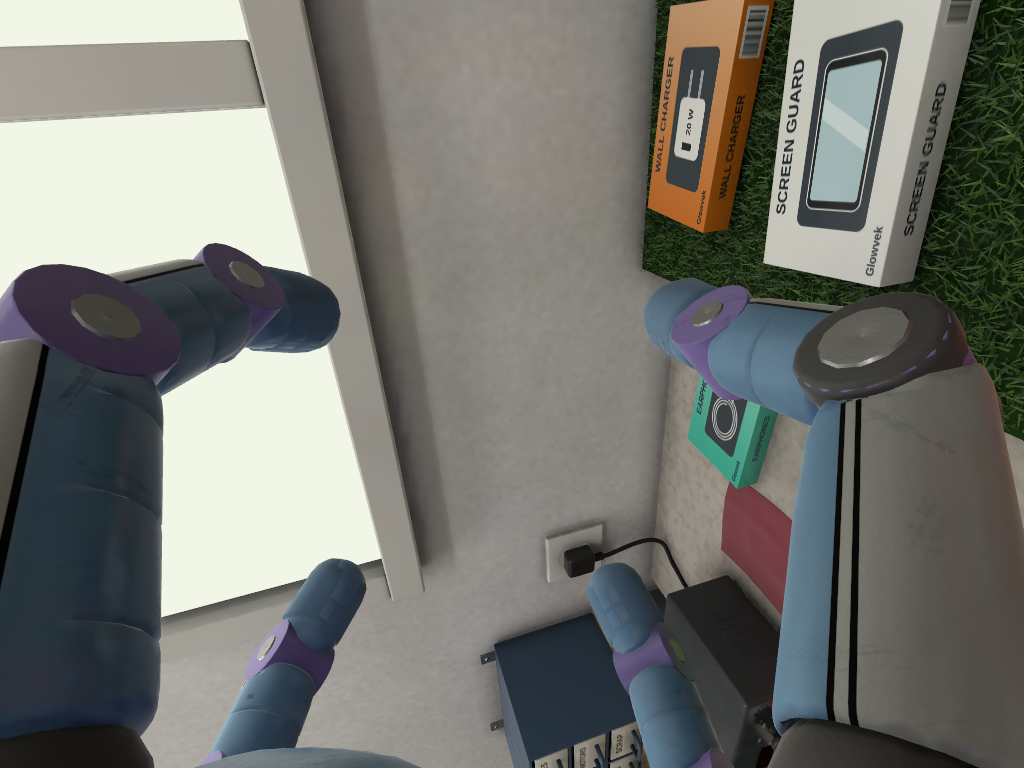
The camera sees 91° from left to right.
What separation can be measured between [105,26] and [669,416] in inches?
24.87

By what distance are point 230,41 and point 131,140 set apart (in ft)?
0.354

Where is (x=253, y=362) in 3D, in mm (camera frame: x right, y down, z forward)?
(-239, -20, 464)

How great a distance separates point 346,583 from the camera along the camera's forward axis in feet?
0.584

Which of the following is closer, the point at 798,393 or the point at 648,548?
the point at 798,393

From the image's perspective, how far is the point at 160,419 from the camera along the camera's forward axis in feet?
0.243

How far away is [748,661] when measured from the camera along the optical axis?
48.2cm

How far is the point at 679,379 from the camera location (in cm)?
60.2

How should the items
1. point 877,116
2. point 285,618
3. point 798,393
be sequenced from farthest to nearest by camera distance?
point 877,116
point 285,618
point 798,393

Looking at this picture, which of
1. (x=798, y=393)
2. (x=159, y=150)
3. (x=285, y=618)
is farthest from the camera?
(x=159, y=150)

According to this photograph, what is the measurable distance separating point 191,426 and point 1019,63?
23.92 inches

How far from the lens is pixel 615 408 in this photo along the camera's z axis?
24.50 inches

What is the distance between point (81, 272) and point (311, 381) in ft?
1.416

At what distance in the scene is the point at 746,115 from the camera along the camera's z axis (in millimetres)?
357

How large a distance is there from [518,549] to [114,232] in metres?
0.549

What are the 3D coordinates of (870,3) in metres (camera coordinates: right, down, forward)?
(0.175, -0.186, 0.244)

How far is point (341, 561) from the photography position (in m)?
0.185

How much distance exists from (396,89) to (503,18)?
0.105m

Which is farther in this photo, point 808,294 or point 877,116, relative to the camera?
point 808,294

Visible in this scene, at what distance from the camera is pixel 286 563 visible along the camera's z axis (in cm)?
57.1

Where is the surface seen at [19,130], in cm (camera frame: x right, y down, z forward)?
(-34.3, -17.7, 34.9)

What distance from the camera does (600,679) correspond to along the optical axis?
68.8 centimetres
